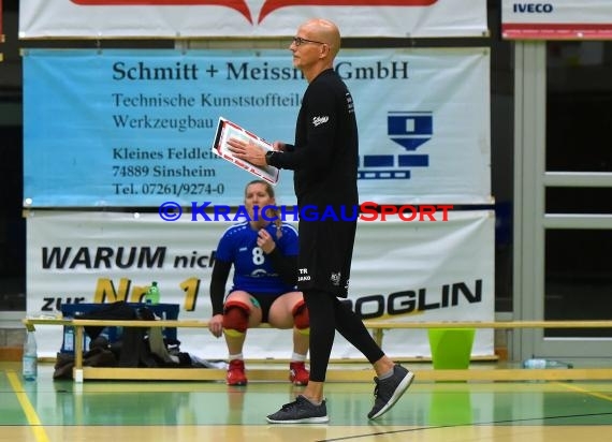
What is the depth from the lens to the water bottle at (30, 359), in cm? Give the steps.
Opposite edges: (30, 331), (29, 380)
Real span parallel to the image plane ≈ 34.5 cm
Span in pixels = √((30 - 29)² + (380 - 331)²) = 49 px
Focal length ≈ 2410 px
Distance from the camera = focal length × real span / span in pixels = 2410 × 34.5 / 49 = 1696.8 cm
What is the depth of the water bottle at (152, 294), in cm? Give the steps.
Opposite edges: (153, 281), (153, 304)
Real span parallel to the image plane ≈ 18.0 cm
Span in pixels = 304 - 281 = 23 px
Distance from the camera = focal length × real span / span in pixels = 2410 × 18.0 / 23 = 1886.1 cm
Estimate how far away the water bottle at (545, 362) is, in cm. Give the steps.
Opposite edges: (522, 364), (572, 364)
Real span parallel to the image plane ≈ 37.5 cm
Span in pixels = 572 - 522 = 50 px
Distance from the camera = focal length × real span / span in pixels = 2410 × 37.5 / 50 = 1807.5 cm
